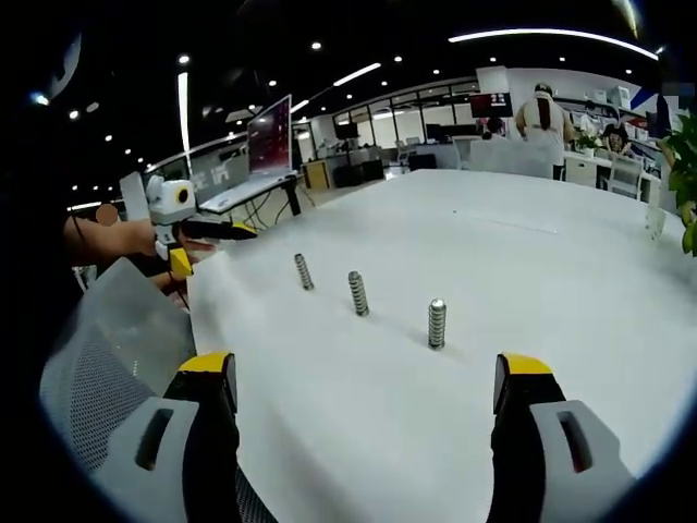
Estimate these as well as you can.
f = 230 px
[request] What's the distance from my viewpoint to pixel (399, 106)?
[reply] approximately 5169 mm
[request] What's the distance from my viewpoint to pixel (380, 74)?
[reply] approximately 4308 mm
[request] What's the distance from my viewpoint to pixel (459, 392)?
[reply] approximately 160 mm
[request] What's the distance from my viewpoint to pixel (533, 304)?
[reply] approximately 219 mm
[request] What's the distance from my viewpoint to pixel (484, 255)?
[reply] approximately 339 mm
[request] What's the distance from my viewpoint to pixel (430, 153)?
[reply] approximately 4468 mm
